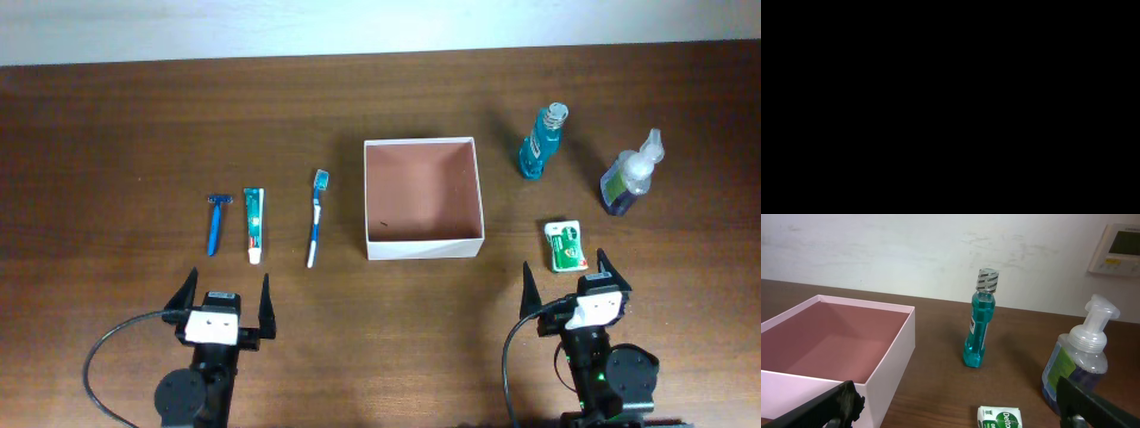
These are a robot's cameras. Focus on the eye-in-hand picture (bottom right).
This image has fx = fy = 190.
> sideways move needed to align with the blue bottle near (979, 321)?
right 0.049 m
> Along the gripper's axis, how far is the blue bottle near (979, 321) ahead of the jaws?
0.214 m
